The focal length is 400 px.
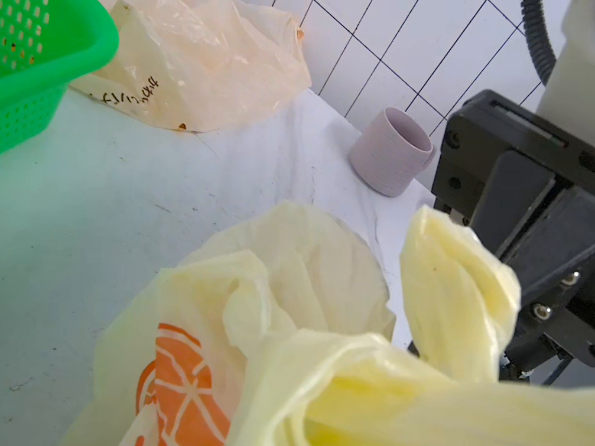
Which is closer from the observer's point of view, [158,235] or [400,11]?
[158,235]

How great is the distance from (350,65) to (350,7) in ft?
0.275

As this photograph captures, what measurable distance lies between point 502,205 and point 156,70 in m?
0.384

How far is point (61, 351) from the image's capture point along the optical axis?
0.906 ft

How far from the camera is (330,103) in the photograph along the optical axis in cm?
74.4

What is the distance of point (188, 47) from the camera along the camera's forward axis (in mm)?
443

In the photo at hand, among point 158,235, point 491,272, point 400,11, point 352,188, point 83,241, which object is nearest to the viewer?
point 491,272

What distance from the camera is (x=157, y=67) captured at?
423 mm

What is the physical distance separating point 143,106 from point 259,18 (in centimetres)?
26.4

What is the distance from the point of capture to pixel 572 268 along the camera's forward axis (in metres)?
0.107

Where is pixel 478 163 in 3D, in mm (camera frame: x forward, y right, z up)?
(148, 72, 22)

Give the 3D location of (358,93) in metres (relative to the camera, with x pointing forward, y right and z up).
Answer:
(0.713, 0.115, 0.216)

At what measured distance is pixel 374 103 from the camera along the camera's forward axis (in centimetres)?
70.9

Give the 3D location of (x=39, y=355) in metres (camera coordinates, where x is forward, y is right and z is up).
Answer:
(0.270, -0.151, -0.076)

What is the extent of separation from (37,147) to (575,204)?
15.24 inches

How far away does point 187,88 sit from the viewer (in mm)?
435

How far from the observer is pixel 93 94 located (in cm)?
42.4

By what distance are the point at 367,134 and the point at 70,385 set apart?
0.441m

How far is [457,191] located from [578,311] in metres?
0.067

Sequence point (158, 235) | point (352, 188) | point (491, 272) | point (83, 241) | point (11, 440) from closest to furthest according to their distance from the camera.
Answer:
point (491, 272), point (11, 440), point (83, 241), point (158, 235), point (352, 188)

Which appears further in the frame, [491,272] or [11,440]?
[11,440]

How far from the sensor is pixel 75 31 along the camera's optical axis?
1.182 feet

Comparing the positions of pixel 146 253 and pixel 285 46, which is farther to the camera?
pixel 285 46
